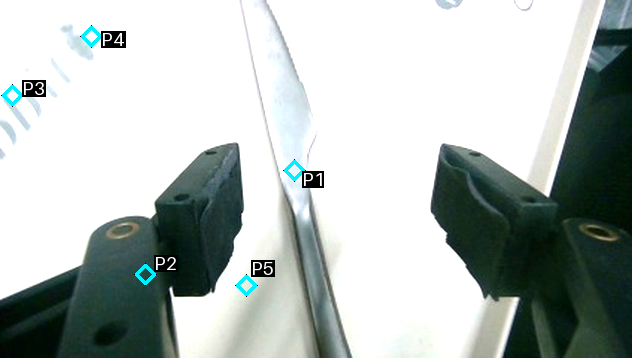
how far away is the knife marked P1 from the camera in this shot roughly 14.6 centimeters
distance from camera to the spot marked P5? roughly 13.2 centimeters
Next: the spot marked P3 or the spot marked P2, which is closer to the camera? the spot marked P2
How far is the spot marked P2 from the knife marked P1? roughly 9.4 centimeters
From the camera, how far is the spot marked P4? roughly 13.8 centimeters
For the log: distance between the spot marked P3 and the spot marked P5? roughly 11.8 centimeters
